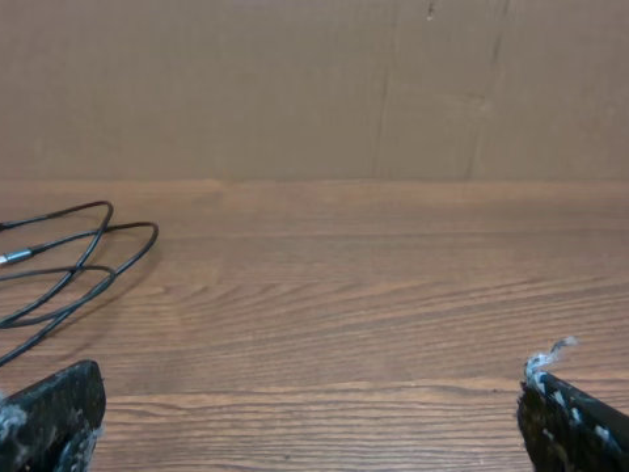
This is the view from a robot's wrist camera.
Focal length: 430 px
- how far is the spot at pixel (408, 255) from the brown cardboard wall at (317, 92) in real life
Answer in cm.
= 25.7
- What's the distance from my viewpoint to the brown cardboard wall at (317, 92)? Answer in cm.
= 56.6
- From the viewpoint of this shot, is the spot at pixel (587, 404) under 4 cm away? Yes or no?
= No
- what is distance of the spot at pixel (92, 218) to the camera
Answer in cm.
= 50.1
